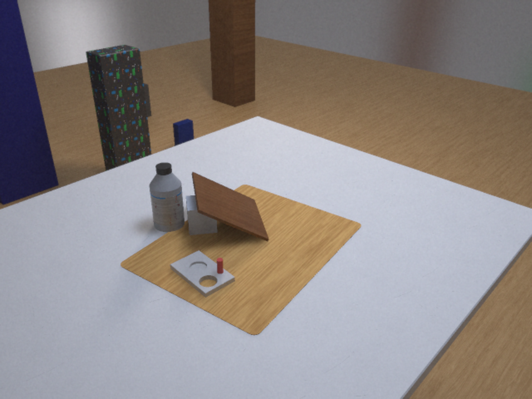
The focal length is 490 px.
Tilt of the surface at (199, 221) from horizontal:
90°
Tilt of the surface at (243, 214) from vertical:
58°
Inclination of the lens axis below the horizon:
30°
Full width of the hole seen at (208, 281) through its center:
3.1 cm
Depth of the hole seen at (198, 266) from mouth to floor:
0.5 cm
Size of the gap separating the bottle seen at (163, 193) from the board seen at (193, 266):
9.6 cm
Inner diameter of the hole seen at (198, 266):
3.1 cm
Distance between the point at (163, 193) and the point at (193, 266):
15.7 cm
